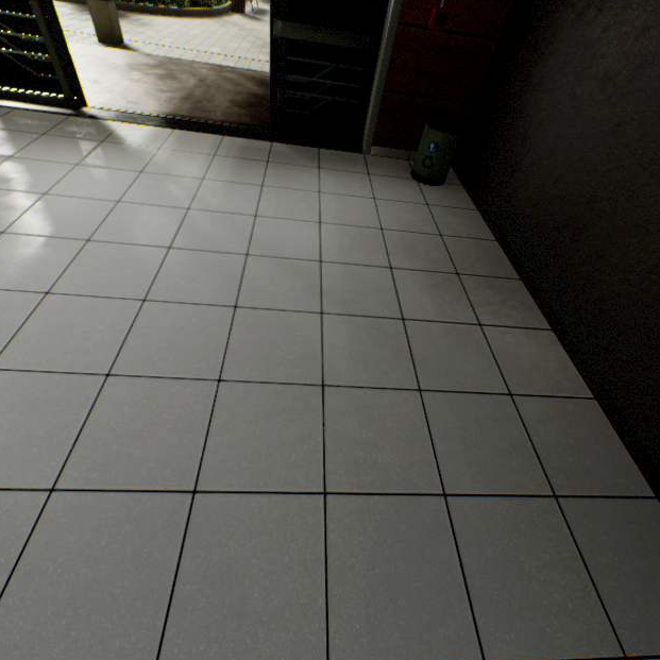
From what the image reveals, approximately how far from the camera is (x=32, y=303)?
5.85 ft

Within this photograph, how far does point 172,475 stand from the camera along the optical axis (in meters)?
1.33

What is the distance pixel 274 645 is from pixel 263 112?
483 cm

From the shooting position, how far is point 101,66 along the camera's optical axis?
4.49 meters

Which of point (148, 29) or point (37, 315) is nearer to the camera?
point (37, 315)

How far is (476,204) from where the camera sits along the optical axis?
327cm

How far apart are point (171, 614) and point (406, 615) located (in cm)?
76

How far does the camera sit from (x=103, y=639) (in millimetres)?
1013

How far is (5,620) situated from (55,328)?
1.18 metres

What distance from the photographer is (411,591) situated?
1191 mm

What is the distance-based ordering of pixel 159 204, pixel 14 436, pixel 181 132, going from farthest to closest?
1. pixel 181 132
2. pixel 159 204
3. pixel 14 436

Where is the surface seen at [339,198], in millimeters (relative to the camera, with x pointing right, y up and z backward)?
(85, 1169, -2992)

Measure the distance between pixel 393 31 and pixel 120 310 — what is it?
3226 millimetres

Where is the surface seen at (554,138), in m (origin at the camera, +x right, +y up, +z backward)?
(1.61, 1.37, -2.42)

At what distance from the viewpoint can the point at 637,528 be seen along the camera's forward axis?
1.44m

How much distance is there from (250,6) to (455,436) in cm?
1972

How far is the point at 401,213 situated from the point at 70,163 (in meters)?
2.79

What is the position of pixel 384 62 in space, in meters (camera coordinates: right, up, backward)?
(0.50, 2.47, -3.11)

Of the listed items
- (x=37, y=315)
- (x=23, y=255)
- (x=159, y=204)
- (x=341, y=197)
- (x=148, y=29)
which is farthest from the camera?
(x=148, y=29)

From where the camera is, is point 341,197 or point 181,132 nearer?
point 341,197

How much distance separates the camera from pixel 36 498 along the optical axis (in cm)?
122

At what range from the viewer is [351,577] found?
1.19 m

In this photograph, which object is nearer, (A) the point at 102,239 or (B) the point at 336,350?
(B) the point at 336,350
